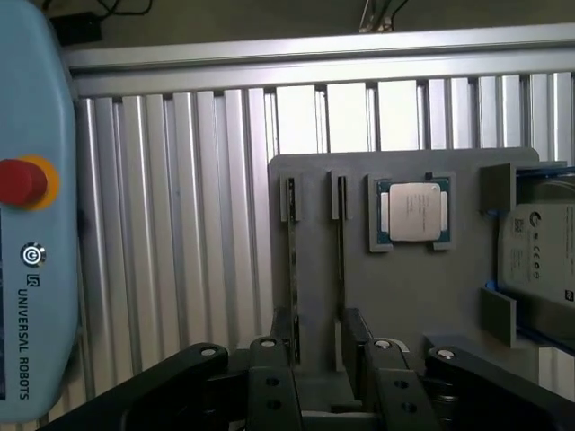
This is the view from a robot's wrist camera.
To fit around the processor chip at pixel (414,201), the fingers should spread 4 cm.
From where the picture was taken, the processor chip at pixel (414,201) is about 26 cm away.
